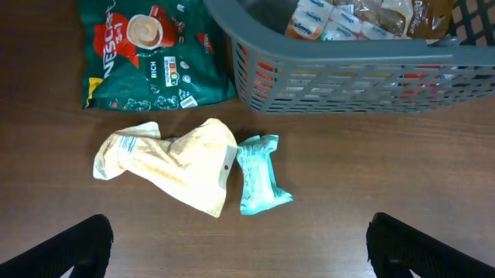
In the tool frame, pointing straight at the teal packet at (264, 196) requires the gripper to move down.
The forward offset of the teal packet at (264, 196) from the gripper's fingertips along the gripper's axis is 9 inches.
